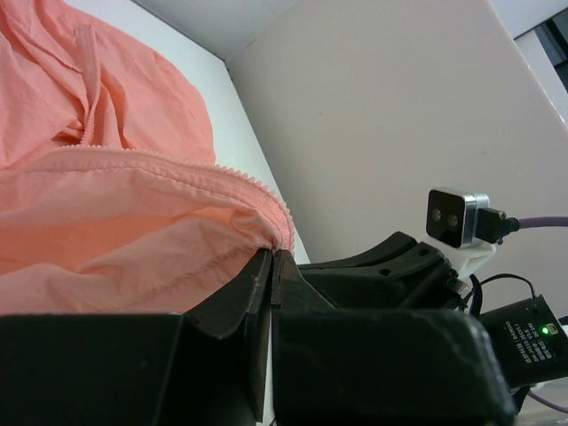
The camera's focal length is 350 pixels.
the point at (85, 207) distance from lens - 152 mm
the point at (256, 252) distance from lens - 139 mm
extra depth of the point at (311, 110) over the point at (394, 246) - 572 mm
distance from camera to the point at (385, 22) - 755 mm
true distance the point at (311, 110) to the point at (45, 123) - 630 mm
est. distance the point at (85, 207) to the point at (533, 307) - 298 mm
